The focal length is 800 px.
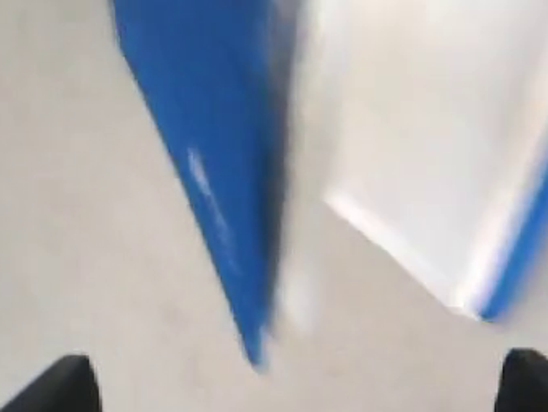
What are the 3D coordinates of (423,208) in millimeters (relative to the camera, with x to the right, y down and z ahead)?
(39, 1, 206)

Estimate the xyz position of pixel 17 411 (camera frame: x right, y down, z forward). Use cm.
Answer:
(-3.1, 2.5, 9.8)

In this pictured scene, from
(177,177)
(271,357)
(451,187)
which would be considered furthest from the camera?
(177,177)

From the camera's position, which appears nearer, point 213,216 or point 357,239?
point 357,239

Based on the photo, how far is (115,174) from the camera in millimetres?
295

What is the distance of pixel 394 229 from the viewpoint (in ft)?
0.69

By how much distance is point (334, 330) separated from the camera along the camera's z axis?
21.9 cm

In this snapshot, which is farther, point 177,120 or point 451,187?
point 177,120

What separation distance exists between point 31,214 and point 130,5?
0.09 meters

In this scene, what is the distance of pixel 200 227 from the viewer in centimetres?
26.1

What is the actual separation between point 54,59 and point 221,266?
5.41 inches

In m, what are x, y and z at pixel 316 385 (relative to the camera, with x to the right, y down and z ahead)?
(0.012, 0.049, 0.220)

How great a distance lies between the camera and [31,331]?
12.40 inches

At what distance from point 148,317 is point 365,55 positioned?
11.4 cm

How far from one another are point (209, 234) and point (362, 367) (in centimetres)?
7.2

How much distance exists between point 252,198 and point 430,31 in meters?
0.07

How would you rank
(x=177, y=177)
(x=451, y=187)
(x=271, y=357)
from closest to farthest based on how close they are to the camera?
(x=451, y=187) < (x=271, y=357) < (x=177, y=177)

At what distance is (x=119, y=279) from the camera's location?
0.28 m

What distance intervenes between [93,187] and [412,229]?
142 mm

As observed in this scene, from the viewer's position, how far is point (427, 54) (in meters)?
0.21

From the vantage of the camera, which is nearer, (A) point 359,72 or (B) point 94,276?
(A) point 359,72

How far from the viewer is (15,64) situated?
354 mm

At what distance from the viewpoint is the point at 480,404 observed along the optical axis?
0.10m
